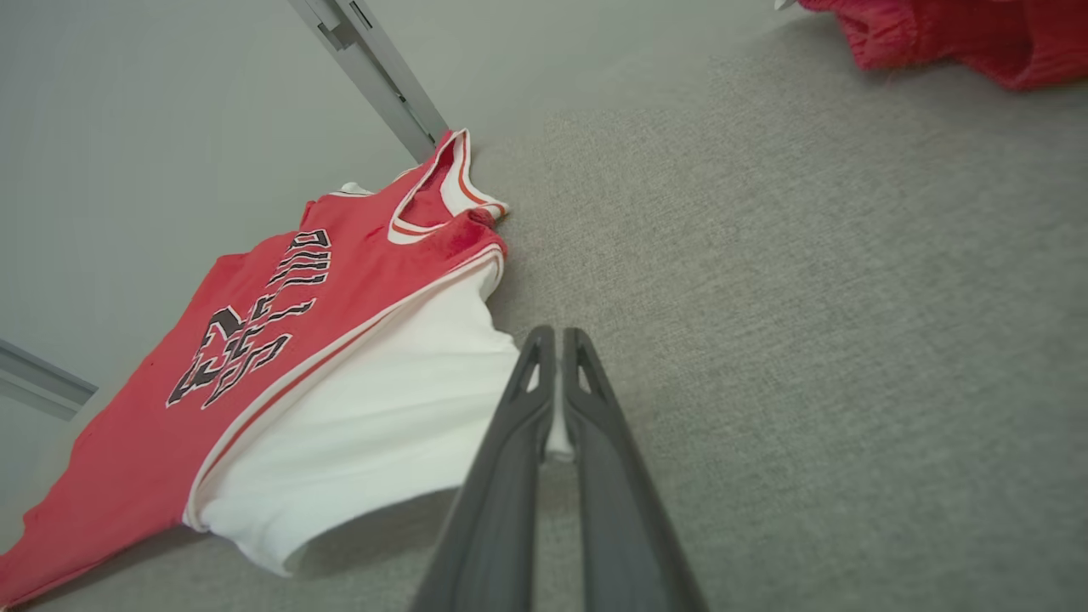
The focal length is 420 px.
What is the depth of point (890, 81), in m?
0.16
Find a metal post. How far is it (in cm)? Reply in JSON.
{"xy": [373, 76], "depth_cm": 59.7}
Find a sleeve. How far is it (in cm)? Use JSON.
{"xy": [382, 424], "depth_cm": 13.9}
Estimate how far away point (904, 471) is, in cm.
9.1
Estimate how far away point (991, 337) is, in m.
0.10
